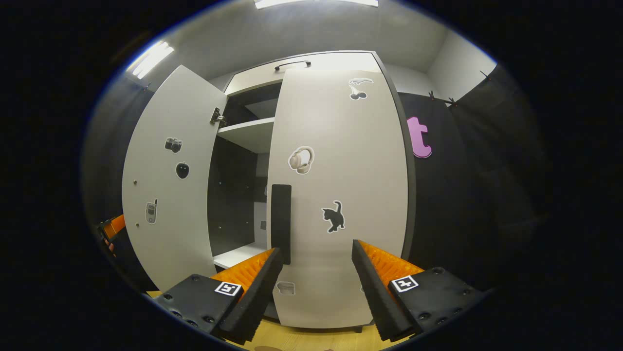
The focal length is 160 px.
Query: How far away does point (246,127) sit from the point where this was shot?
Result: The depth is 385 mm.
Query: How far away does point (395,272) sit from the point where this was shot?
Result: The depth is 78 mm.
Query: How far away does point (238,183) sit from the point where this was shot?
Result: The depth is 547 mm.
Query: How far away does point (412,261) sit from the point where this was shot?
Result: The depth is 586 mm.
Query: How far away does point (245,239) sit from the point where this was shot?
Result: The depth is 569 mm.
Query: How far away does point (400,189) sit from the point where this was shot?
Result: The depth is 226 mm.
